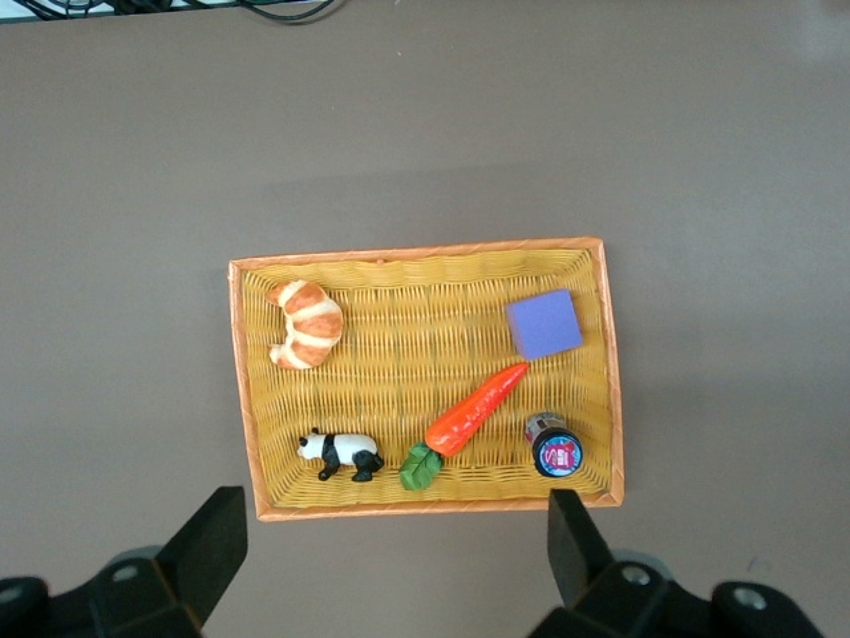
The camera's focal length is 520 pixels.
left/right distance from the fingertips to the basket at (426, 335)
=> About 0.3 inches right.
How far must you still advance to be level with the basket?
=> Still 17.2 inches.
